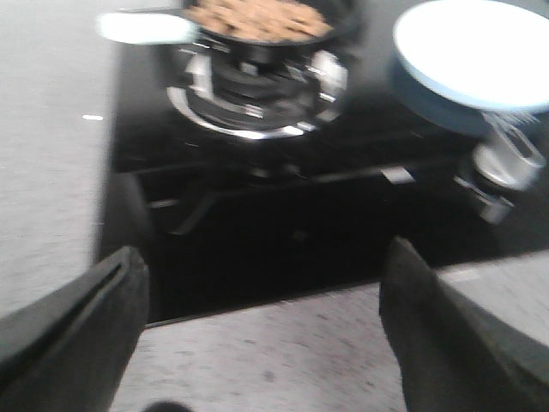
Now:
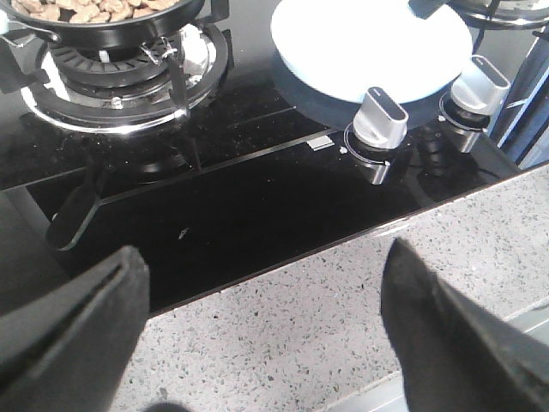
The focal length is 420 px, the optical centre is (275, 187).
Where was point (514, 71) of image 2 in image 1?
out of view
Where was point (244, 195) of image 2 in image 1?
[359, 209]
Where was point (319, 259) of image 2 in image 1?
hidden
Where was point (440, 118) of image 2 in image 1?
out of view
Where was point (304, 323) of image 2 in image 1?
hidden
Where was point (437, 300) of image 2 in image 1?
on the gripper
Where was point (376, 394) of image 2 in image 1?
out of view
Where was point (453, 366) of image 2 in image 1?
on the gripper
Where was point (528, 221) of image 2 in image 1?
out of view
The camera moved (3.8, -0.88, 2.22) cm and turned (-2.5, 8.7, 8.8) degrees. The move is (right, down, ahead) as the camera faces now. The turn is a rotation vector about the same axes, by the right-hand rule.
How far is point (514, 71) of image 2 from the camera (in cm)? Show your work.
Same point in image 1: out of view, so can't triangulate
Estimated depth ~ 39.3 cm
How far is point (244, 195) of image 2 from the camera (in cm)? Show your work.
Same point in image 1: (359, 209)
Lens distortion: small
Without the rotation = (359, 209) rotated by (2.5, -8.7, -8.8) degrees = (295, 182)
Parallax in x = 295 - 244 = 51 px
Pixels from centre = 295 - 275 = 20 px
Depth = (focal length * move right - pixels from centre * move ahead) / parallax = (420 * 3.8 - 20 * 2.22) / 51 = (1596 - 44.4) / 51 = 1551.6 / 51 = 30.4 cm
